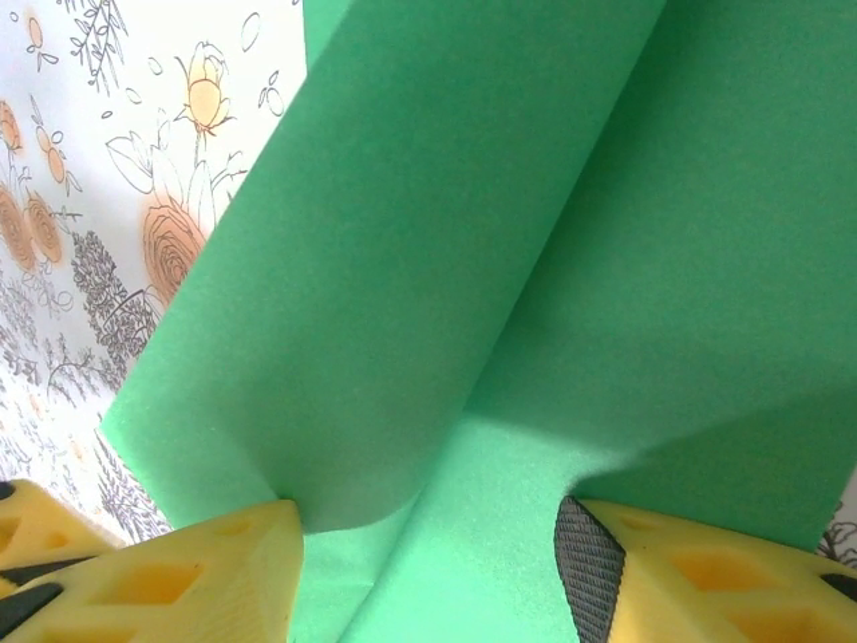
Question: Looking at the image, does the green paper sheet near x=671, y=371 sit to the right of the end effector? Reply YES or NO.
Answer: YES

